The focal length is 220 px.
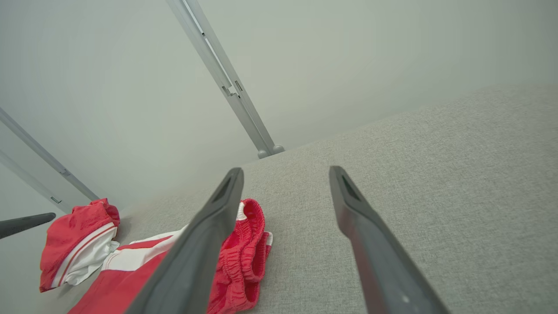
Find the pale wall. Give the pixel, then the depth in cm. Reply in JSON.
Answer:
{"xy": [392, 52], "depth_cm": 57.9}

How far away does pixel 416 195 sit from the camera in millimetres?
239

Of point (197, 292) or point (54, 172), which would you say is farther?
point (54, 172)

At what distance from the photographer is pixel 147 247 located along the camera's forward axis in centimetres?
35.8

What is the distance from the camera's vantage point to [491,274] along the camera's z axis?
158 mm

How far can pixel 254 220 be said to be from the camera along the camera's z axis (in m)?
0.270

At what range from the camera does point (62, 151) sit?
0.990 metres

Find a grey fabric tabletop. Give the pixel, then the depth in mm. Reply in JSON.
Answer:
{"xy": [435, 174], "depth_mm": 250}

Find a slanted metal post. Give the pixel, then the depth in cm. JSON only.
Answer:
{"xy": [226, 82], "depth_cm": 69.7}

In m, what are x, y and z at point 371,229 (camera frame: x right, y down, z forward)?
(0.031, 0.024, 0.071)

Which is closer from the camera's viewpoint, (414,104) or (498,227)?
(498,227)

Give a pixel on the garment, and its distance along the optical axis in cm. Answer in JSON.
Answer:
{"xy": [249, 257], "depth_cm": 22.2}

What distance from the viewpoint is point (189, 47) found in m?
0.650

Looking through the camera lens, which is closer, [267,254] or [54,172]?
[267,254]

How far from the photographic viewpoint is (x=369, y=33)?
1.842 feet

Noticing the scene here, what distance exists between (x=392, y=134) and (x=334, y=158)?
0.332ft

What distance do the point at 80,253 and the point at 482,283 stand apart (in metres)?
0.609

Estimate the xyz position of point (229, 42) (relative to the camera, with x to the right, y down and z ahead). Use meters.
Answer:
(-0.142, -0.336, 0.626)

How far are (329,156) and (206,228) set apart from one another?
0.322 meters

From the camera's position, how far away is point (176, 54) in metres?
0.667

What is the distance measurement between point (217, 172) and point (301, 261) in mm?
740
